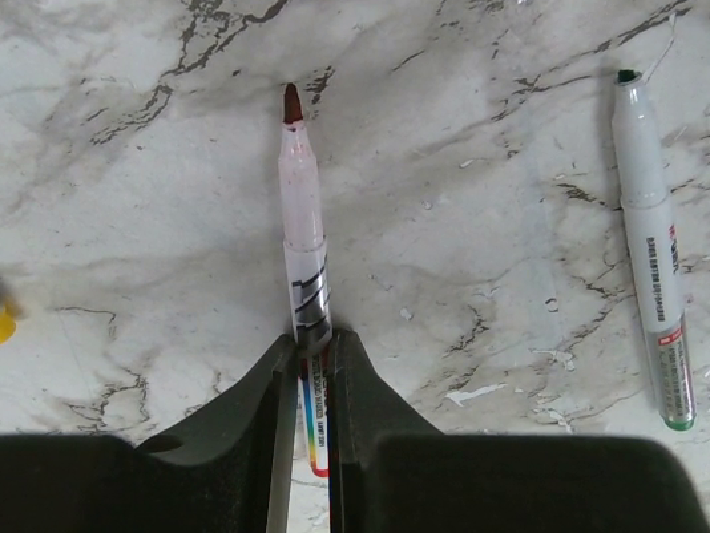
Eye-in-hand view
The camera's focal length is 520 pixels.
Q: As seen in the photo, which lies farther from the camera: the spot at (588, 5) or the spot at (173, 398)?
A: I'd go with the spot at (173, 398).
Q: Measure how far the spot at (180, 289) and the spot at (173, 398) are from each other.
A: It comes to 1.9 in.
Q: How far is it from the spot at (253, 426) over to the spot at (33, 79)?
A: About 3.1 in apart.
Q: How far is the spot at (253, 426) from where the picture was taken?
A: I'd say 3.1 in.
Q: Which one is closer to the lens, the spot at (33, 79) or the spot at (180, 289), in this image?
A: Going with the spot at (33, 79).
